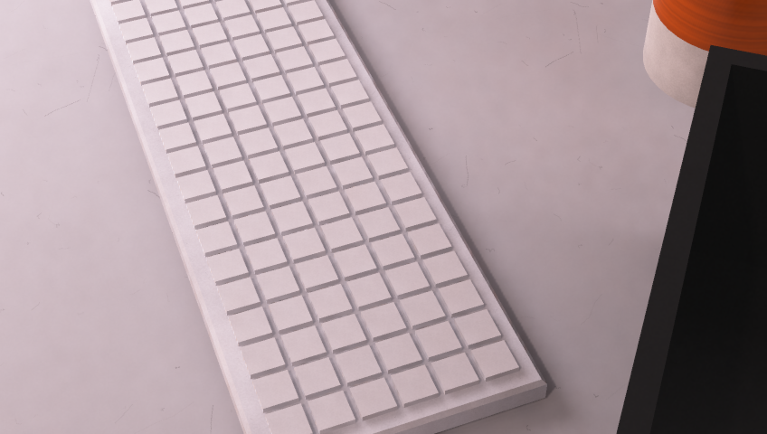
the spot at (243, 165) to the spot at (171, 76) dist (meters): 0.086
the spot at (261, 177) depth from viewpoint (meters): 0.630
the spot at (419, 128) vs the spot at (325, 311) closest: spot at (325, 311)
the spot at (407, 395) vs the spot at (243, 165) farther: spot at (243, 165)
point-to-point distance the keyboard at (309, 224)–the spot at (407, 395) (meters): 0.111
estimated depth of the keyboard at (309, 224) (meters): 0.608
